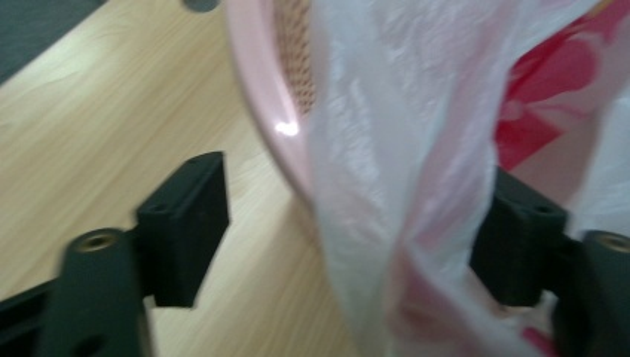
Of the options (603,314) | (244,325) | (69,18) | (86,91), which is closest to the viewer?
(603,314)

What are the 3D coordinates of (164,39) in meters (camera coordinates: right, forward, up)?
(-0.185, 0.393, 0.171)

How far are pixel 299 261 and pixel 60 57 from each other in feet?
1.167

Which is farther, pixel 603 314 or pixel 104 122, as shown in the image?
pixel 104 122

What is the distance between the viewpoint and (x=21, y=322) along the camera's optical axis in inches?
2.33

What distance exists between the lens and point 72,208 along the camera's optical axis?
1.020 ft

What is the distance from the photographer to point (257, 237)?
12.85 inches

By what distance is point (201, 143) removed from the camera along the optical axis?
1.159ft

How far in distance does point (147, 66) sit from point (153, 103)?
0.053m

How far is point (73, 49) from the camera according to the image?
37.1cm

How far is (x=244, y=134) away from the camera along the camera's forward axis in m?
0.363

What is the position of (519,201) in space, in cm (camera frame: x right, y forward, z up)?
(4.9, 7.7, -0.5)

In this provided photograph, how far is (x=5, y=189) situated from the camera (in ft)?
1.015

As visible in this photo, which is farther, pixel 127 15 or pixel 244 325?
pixel 127 15

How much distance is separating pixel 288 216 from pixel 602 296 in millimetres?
293

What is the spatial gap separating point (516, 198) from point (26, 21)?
1534 mm

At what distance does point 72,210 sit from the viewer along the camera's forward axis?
311 mm
